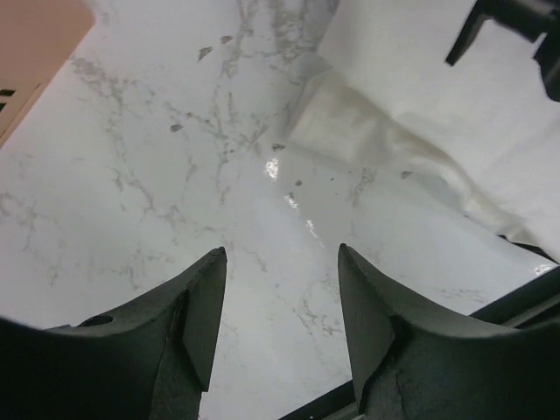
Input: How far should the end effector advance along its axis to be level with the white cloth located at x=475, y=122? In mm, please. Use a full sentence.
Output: To be level with the white cloth located at x=475, y=122, the gripper must still advance 97mm.
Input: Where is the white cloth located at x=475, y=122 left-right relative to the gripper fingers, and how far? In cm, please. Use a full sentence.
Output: Lining my fingers up with the white cloth located at x=475, y=122 takes a sideways move of 12.1cm right.
